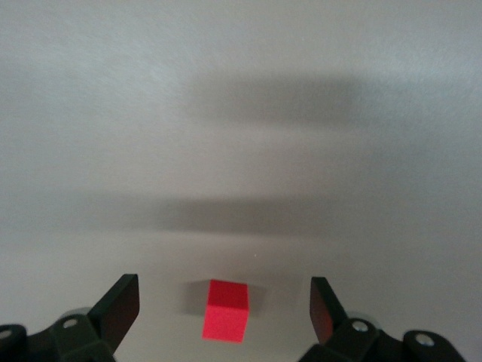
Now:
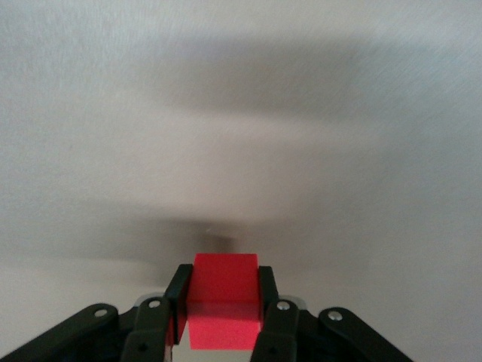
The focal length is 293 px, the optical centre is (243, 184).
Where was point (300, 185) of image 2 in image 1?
[316, 223]
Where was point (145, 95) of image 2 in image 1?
[218, 173]
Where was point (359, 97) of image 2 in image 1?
[350, 167]
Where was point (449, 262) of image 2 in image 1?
[425, 272]
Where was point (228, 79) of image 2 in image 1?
[269, 162]
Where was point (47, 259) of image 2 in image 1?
[146, 281]
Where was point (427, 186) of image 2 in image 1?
[401, 220]
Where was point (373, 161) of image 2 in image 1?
[363, 205]
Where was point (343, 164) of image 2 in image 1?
[343, 208]
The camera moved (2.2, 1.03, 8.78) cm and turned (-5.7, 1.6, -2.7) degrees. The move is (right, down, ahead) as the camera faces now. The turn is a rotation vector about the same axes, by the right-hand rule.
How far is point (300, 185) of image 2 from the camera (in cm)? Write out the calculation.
In image 1: (316, 223)
Lens distortion: small
Corrected for the turn = (316, 223) rotated by (5.7, -1.6, 2.7) degrees = (306, 197)
Parallax in y = 197 - 185 = 12 px
Pixels from centre = 197 - 184 = 13 px
Depth = (focal length * move down - pixels from centre * move ahead) / parallax = (293 * 1.03 - 13 * 8.78) / 12 = (301.79 - 114.14) / 12 = 187.65 / 12 = 15.6 cm
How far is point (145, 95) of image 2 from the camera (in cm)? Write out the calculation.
In image 1: (218, 173)
Lens distortion: small
Corrected for the turn = (218, 173) rotated by (5.7, -1.6, 2.7) degrees = (211, 142)
Parallax in x = 211 - 145 = 66 px
Pixels from centre = 211 - 243 = -32 px
Depth = (focal length * move right - pixels from centre * move ahead) / parallax = (293 * 2.2 - (-32) * 8.78) / 66 = (644.6 - (-280.96)) / 66 = 925.56 / 66 = 14.0 cm
